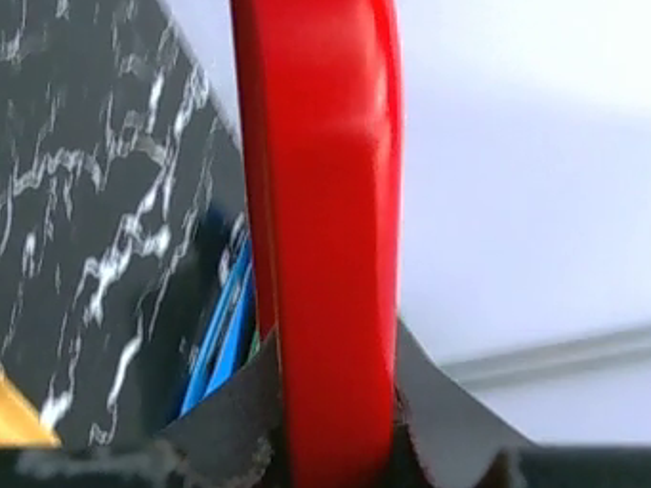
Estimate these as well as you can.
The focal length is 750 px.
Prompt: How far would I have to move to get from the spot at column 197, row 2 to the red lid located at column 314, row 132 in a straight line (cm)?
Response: about 56.2 cm

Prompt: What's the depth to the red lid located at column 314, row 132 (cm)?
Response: about 6.6 cm

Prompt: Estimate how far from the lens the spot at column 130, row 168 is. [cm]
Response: about 48.9 cm

